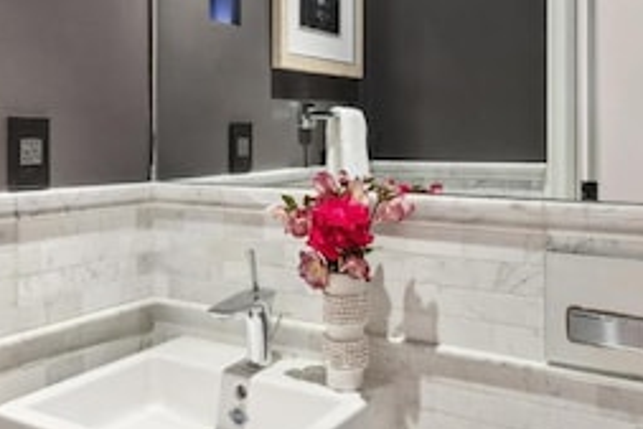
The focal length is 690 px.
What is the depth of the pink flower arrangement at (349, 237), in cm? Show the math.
Opposite edges: (283, 196), (434, 195)
Real size ≈ 26.0 cm
Size in pixels = √((434 - 283)² + (196 - 195)²) = 151 px
Distance from the camera = focal length × real size / size in pixels = 690 × 26.0 / 151 = 118.8 cm
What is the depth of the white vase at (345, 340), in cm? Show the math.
Opposite edges: (345, 274), (345, 392)
Real size ≈ 20.3 cm
Size in pixels = 392 - 274 = 118 px
Distance from the camera = focal length × real size / size in pixels = 690 × 20.3 / 118 = 118.7 cm
